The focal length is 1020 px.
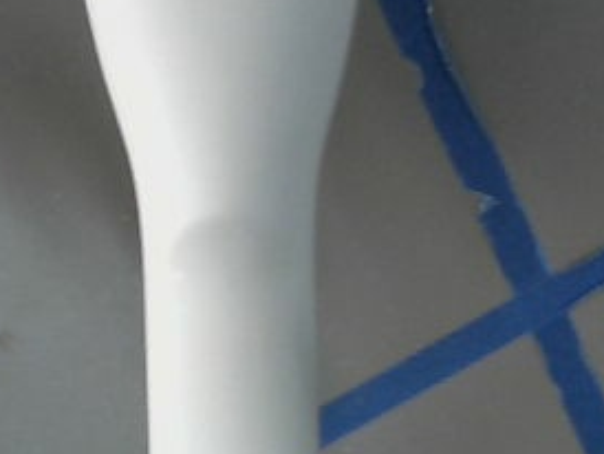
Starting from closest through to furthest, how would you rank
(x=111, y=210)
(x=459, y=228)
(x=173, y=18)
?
(x=173, y=18) → (x=111, y=210) → (x=459, y=228)

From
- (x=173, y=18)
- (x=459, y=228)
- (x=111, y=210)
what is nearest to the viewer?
(x=173, y=18)

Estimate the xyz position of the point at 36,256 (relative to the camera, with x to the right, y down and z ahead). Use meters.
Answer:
(-0.055, 0.006, 0.207)

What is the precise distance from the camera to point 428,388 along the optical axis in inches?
9.37

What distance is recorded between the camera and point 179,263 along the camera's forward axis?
0.13 m

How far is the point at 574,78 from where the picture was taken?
22.6 centimetres

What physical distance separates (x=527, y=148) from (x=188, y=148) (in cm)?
11.6

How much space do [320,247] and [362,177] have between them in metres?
0.02

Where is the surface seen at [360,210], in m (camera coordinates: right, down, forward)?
(0.012, -0.004, 0.221)

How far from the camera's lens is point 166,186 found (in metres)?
0.13

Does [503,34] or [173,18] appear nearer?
[173,18]

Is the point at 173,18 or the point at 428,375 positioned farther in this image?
the point at 428,375

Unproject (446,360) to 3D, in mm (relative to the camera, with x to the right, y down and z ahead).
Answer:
(32, 30, 237)

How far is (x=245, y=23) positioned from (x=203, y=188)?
2.2 cm

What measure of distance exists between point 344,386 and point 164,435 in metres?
0.10

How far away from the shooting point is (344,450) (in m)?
0.24

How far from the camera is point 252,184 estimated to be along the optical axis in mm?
131

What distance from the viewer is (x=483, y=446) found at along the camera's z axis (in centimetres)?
24.6

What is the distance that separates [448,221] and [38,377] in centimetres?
9.5

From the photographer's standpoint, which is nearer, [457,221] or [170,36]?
[170,36]

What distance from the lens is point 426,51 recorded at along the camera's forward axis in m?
0.22

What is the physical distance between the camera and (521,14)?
8.60 inches
